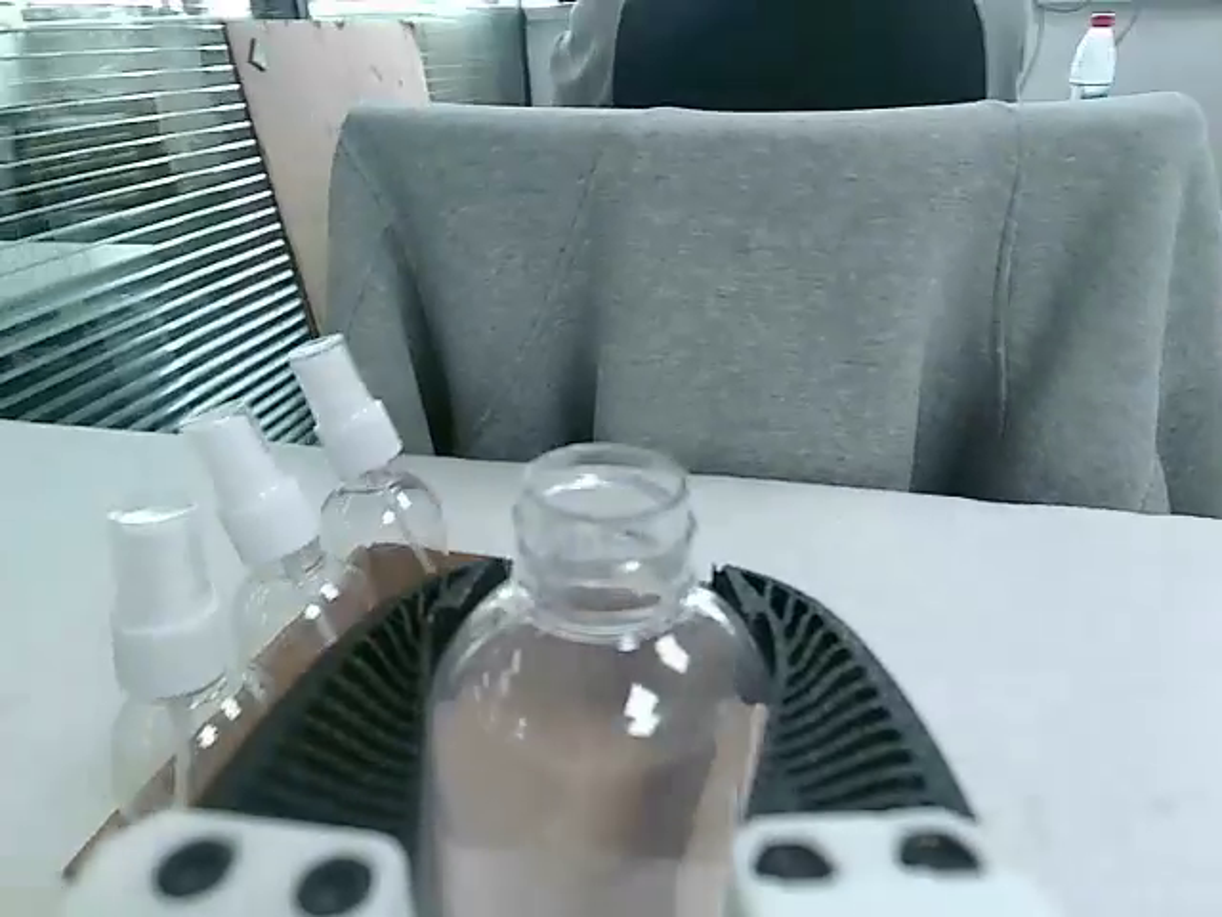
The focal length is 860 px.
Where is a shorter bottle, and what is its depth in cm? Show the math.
Pixel: (379, 507)
Edges: (348, 349), (387, 546)
Size in pixels = sqrt((387 - 348)^2 + (546 - 349)^2) = 201 px
Physical size ≈ 6.4 cm
Depth = focal length * physical size / size in pixels = 860 * 6.4 / 201 = 27.4 cm
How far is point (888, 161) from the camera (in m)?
0.422
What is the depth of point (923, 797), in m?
0.083
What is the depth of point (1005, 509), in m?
0.466
